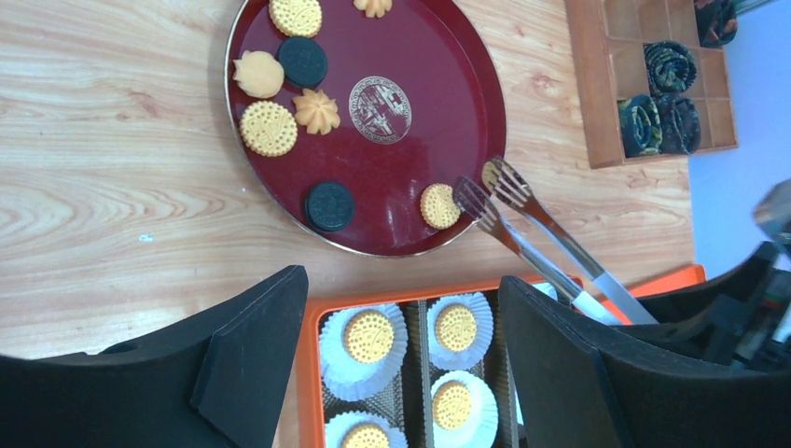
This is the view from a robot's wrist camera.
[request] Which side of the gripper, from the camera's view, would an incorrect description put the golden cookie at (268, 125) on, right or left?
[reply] right
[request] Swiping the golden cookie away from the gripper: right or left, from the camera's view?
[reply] left
